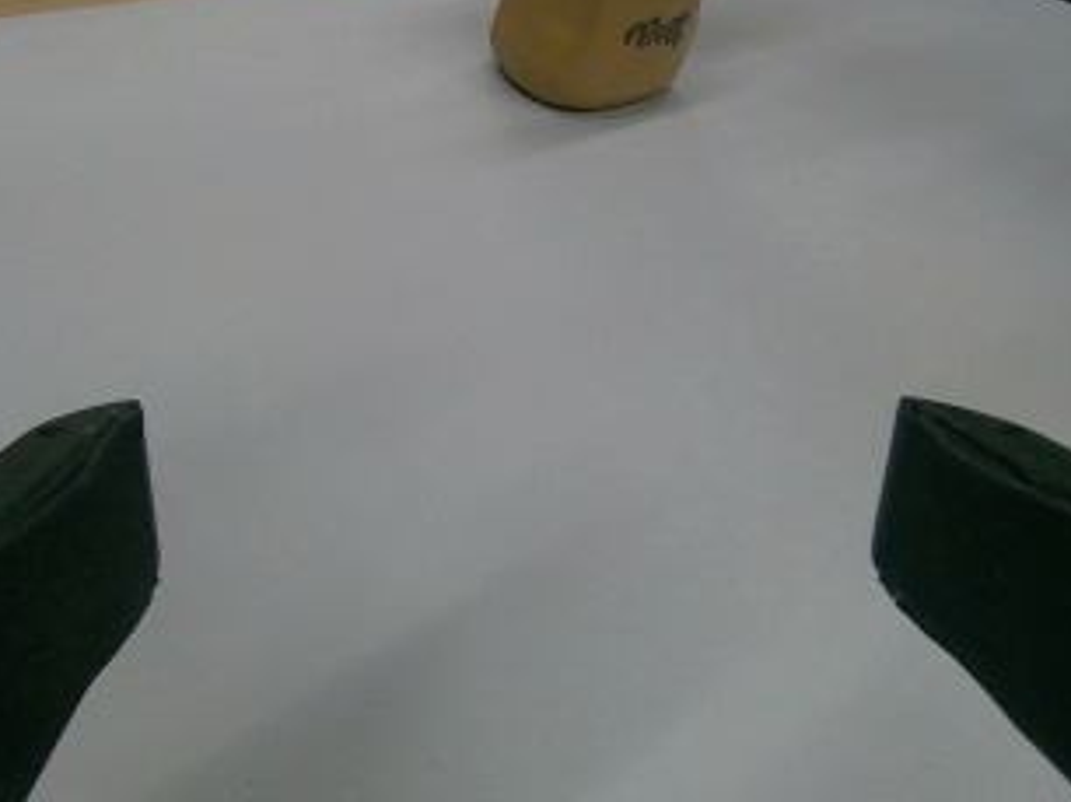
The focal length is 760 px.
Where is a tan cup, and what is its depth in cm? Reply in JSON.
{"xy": [596, 19], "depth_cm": 28.7}
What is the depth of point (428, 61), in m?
0.334
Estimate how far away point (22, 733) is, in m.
0.065
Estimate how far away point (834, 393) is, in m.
0.213
